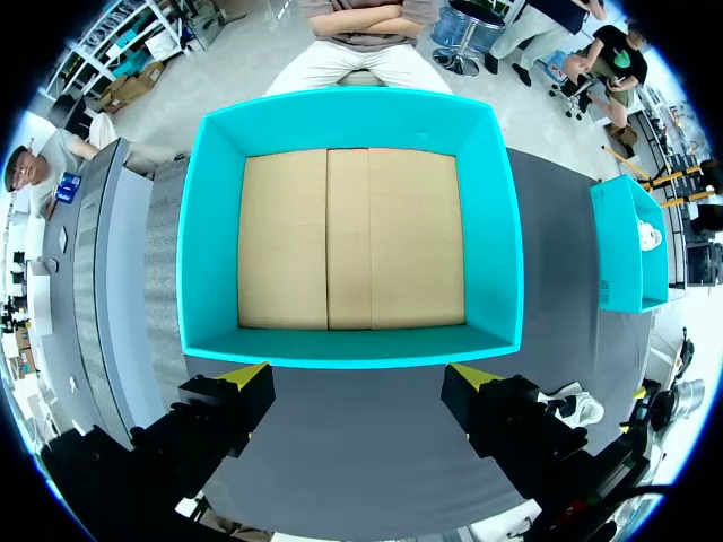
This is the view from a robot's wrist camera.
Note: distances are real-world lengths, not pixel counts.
> Give an estimate of the distance between pixel (339, 174) and pixel (260, 192).
0.129 meters.
> Give an estimate of the distance between pixel (429, 300) and pixel (411, 353).
0.139 meters.
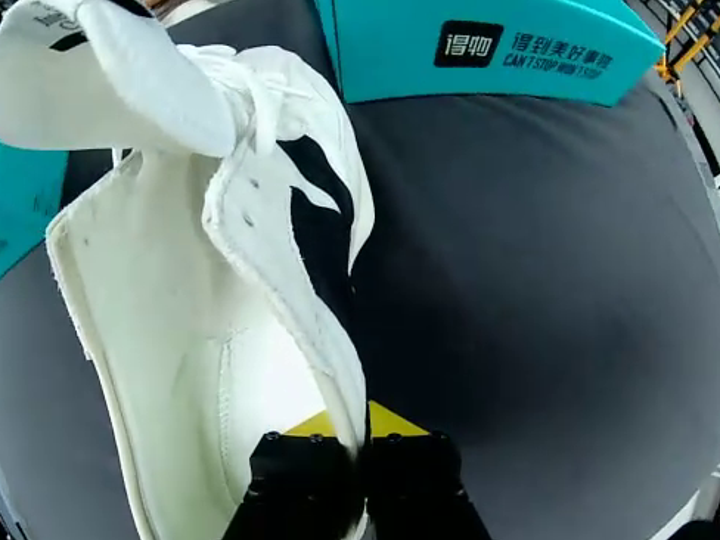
> Give an estimate of the distance between pixel (536, 464) and pixel (359, 52).
0.379 meters.
> Give an estimate of the distance between pixel (610, 201) and pixel (98, 379).
0.575 meters.
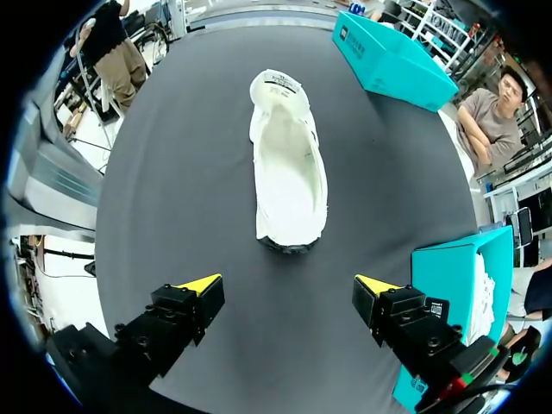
> Give an estimate of the distance between pixel (306, 320) and pixel (235, 322).
0.106 meters.
> Give an estimate of the distance between pixel (315, 79) and pixel (190, 278).
0.485 meters.
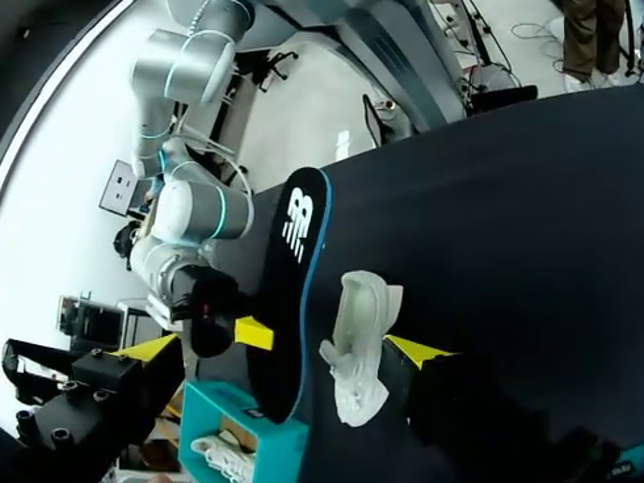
> Give an estimate of the distance between pixel (310, 68) and pixel (398, 205).
2.577 meters.
> Give an estimate of the distance between pixel (303, 71) and pixel (394, 143).
2.511 meters.
